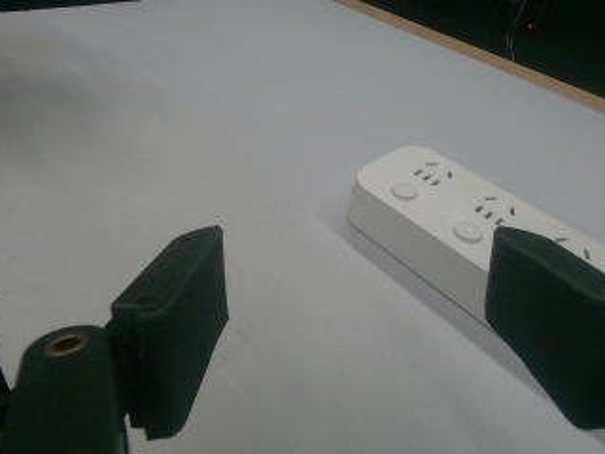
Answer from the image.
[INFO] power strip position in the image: (439, 214)
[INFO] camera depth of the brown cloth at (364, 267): Not visible
